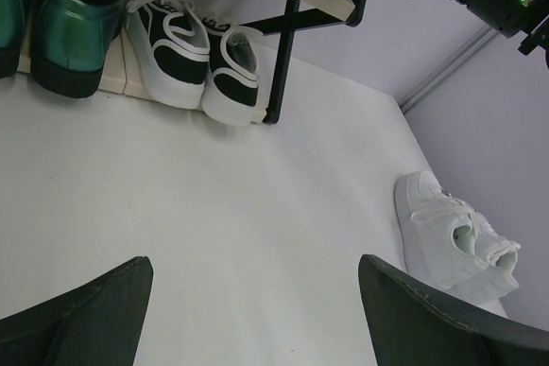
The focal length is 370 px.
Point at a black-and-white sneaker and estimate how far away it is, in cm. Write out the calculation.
Pixel: (167, 36)
Edge pixels: (138, 58), (207, 36)
Size in pixels = √((207 - 138)² + (58 - 36)²) = 72 px
Physical size ≈ 9.6 cm
Depth = focal length × physical size / size in pixels = 370 × 9.6 / 72 = 49.3 cm
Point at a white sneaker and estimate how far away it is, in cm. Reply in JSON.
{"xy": [495, 283], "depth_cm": 59.4}
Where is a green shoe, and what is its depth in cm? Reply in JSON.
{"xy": [75, 31], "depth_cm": 37.0}
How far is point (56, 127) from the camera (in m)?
0.428
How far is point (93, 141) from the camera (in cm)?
44.5
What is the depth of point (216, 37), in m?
0.508
